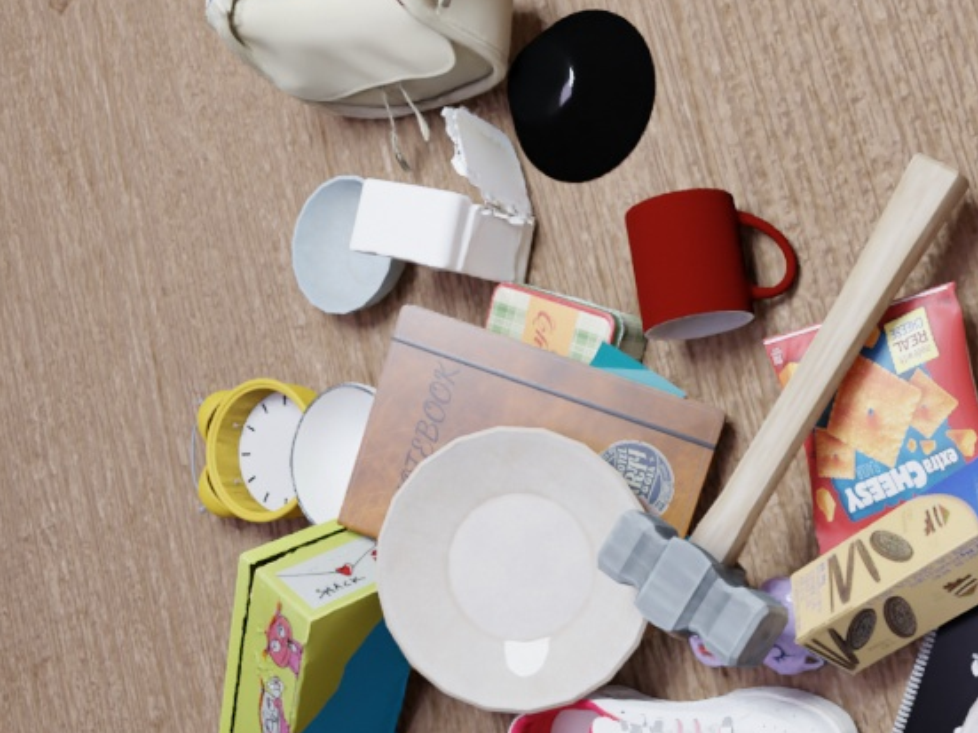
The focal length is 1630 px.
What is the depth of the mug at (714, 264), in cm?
106.5
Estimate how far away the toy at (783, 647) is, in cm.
105.3
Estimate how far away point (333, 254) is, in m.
1.244
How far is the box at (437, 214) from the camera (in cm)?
116.4
